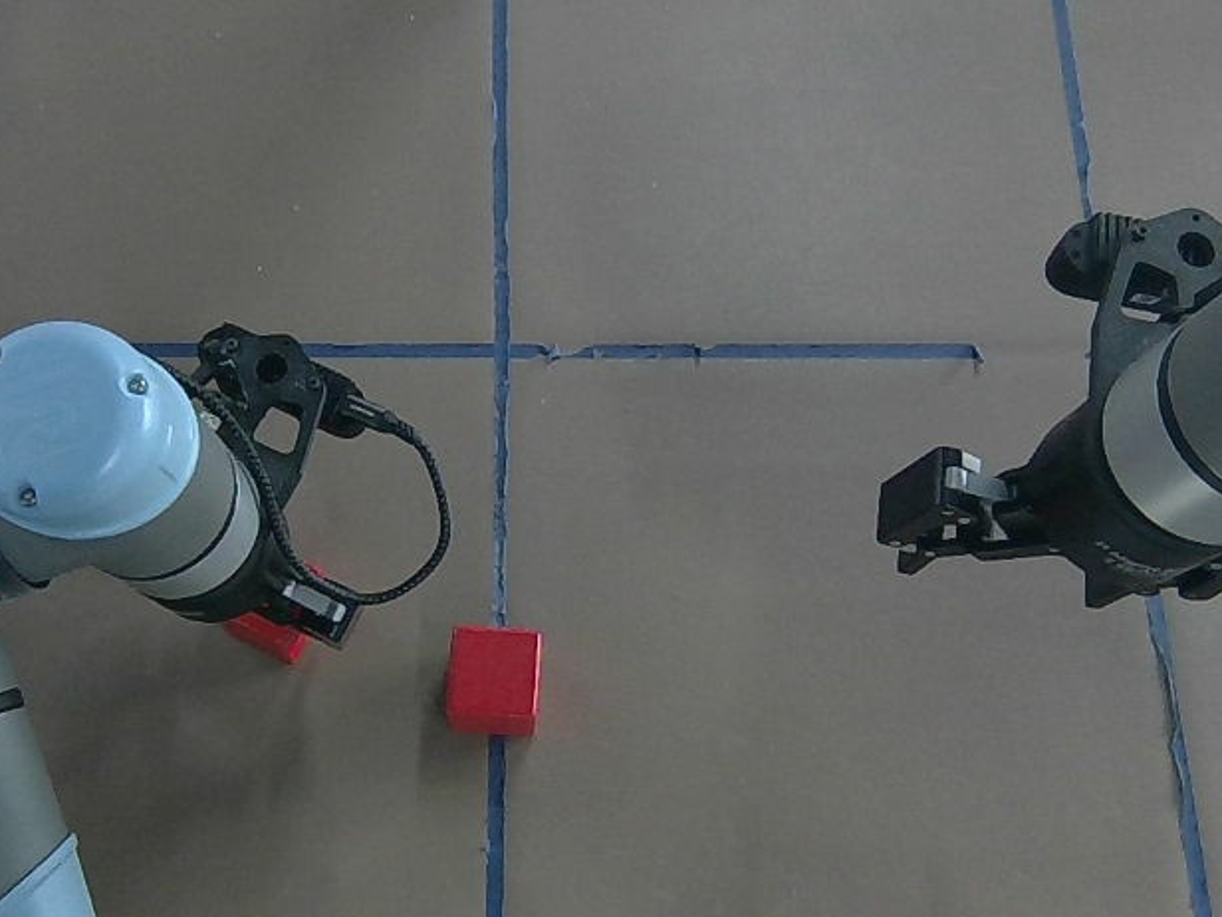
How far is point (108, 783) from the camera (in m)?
0.80
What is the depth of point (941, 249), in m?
0.93
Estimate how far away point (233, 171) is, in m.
0.94
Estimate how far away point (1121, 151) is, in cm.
95.5
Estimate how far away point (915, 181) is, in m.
0.94
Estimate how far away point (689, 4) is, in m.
1.00
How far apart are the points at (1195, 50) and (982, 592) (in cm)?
44.7
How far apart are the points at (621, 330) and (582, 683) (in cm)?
23.6
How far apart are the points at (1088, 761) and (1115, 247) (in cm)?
38.3
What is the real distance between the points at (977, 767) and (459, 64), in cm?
58.3
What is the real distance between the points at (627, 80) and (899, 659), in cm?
44.6
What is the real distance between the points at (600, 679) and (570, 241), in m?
0.30
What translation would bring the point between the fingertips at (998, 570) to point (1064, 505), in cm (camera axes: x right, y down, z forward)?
-2.2, -3.0, -13.9
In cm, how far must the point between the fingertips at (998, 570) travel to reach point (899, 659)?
17.2
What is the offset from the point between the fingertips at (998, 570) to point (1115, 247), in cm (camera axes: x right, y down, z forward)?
0.0, -12.9, -13.4
